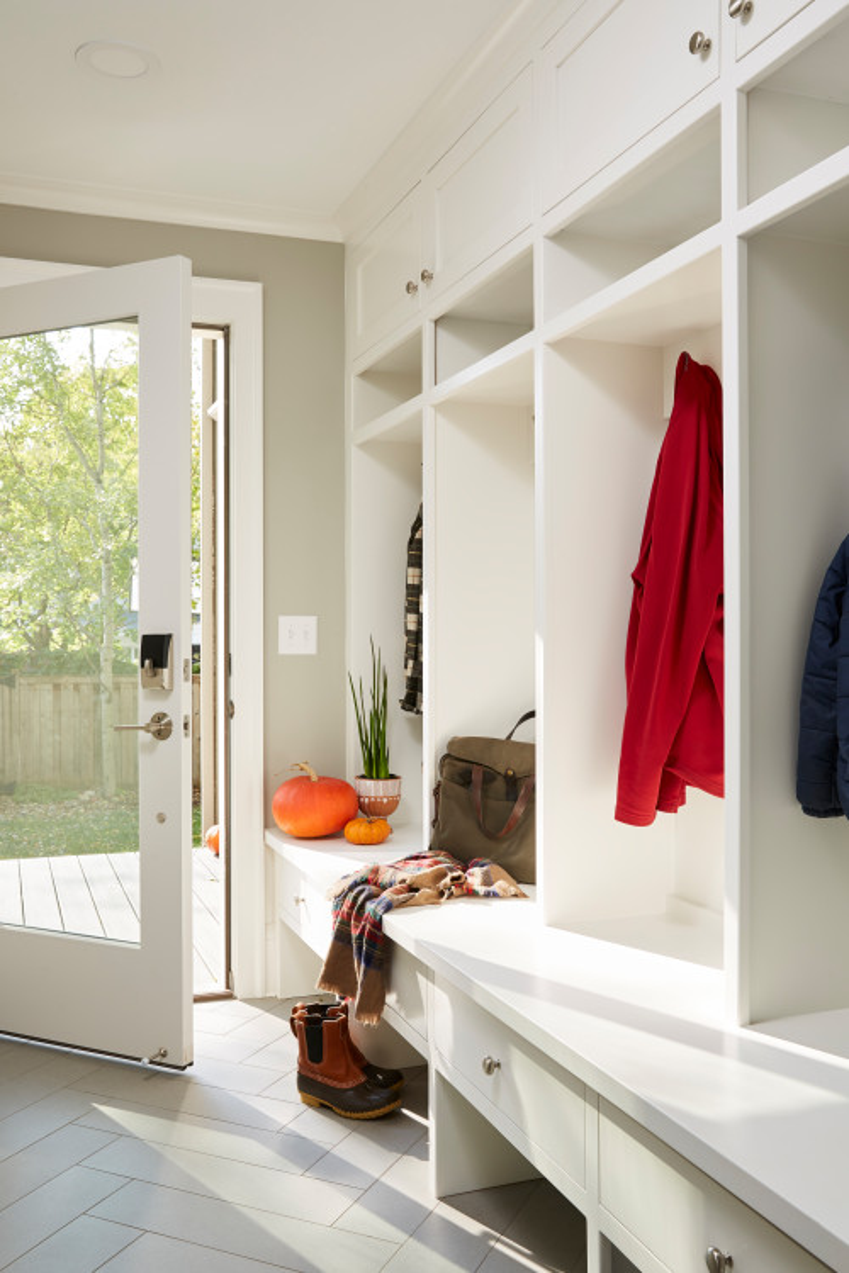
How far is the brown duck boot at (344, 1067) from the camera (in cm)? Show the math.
Opposite edges: (345, 1004), (345, 1118)
Actual span ≈ 27.3 cm
Span in the image = 1118 − 1004 = 114 px
Focal length ≈ 1070 px
Depth = focal length × actual span ÷ span in the image = 1070 × 27.3 ÷ 114 = 256.2 cm
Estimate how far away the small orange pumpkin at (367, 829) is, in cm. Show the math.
Opposite edges: (343, 829), (392, 832)
Actual span ≈ 14.4 cm
Span in the image = √((392 − 343)² + (832 − 829)²) = 49 px
Depth = focal length × actual span ÷ span in the image = 1070 × 14.4 ÷ 49 = 314.4 cm
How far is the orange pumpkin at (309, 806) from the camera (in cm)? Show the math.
Opposite edges: (271, 803), (358, 803)
Actual span ≈ 26.4 cm
Span in the image = 358 − 271 = 87 px
Depth = focal length × actual span ÷ span in the image = 1070 × 26.4 ÷ 87 = 324.7 cm
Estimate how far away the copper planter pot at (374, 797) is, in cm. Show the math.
Opposite edges: (354, 786), (401, 786)
Actual span ≈ 14.7 cm
Span in the image = 401 − 354 = 47 px
Depth = focal length × actual span ÷ span in the image = 1070 × 14.7 ÷ 47 = 334.7 cm
